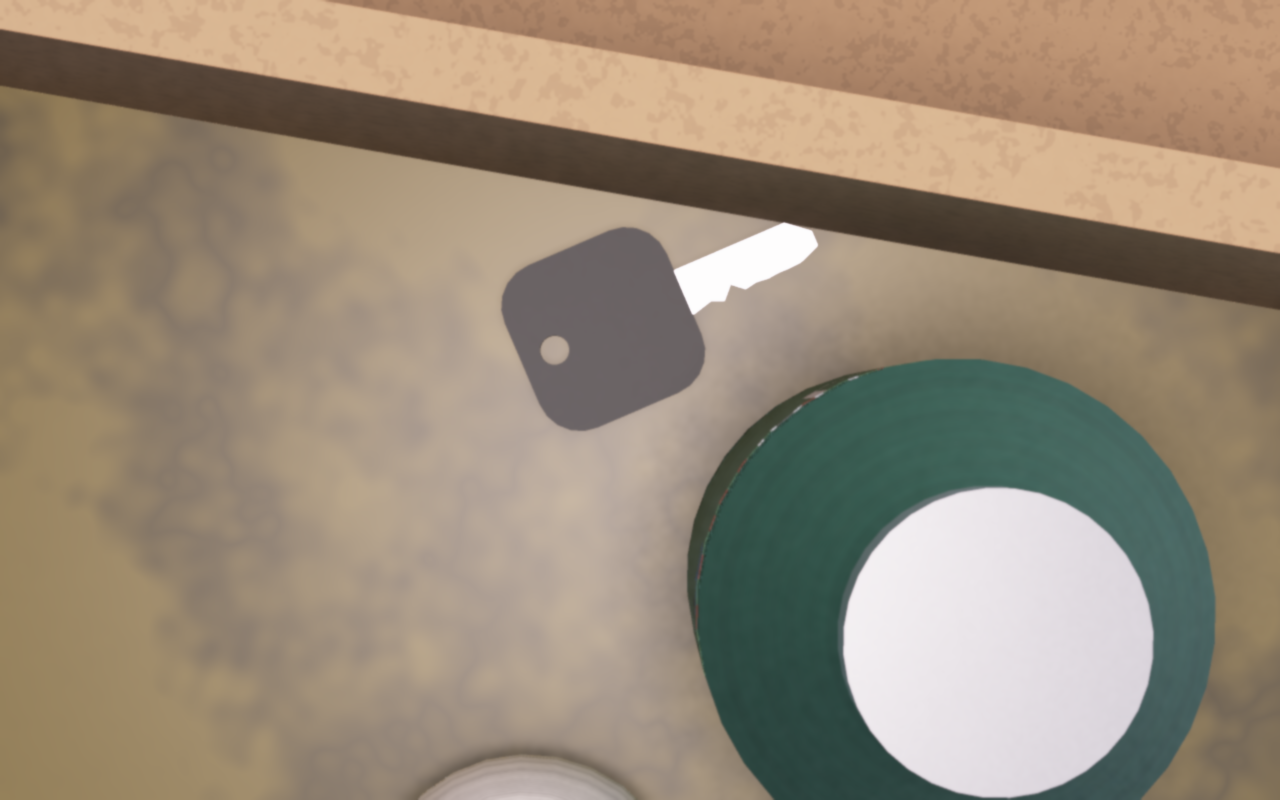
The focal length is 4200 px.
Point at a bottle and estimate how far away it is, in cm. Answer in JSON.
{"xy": [950, 592], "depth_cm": 40.7}
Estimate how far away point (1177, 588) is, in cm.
44.7
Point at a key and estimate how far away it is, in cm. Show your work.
Location: (627, 317)
Opposite edges: (522, 364), (813, 238)
Size in pixels = sqrt((813 - 522)^2 + (364 - 238)^2) = 317 px
True size: about 4.4 cm
Depth = focal length * true size / size in pixels = 4200 * 4.4 / 317 = 58.3 cm
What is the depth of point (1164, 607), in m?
0.442
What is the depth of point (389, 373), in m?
0.580
